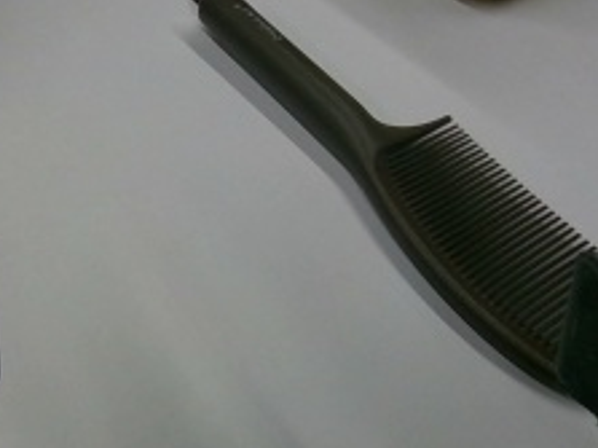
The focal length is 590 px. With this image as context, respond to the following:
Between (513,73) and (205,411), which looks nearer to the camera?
(205,411)

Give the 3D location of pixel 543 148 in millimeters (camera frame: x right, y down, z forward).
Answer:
(87, -27, 222)

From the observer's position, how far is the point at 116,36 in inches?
10.25

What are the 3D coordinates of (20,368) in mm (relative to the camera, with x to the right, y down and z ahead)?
(-81, 42, 160)

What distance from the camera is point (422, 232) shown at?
185mm

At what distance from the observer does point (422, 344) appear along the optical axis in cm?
17.2

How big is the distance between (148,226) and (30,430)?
0.074 m

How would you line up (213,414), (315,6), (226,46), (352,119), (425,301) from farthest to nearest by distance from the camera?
(315,6), (226,46), (352,119), (425,301), (213,414)

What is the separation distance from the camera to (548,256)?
0.607 feet

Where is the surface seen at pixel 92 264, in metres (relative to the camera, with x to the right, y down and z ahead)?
(-0.067, 0.013, 0.183)

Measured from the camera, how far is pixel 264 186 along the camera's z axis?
0.207 meters

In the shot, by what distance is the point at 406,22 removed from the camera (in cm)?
26.9

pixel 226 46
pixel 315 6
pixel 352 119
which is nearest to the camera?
pixel 352 119

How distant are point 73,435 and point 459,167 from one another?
0.485 ft

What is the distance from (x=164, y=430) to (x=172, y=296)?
0.137 feet

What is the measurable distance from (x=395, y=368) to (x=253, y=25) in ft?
0.472

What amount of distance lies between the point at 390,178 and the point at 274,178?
4.0 cm

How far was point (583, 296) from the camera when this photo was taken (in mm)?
91

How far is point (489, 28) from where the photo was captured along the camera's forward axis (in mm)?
267

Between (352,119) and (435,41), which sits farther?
(435,41)

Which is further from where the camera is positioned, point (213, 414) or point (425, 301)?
point (425, 301)

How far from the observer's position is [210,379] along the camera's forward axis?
16.2 centimetres

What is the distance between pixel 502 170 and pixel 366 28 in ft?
0.323
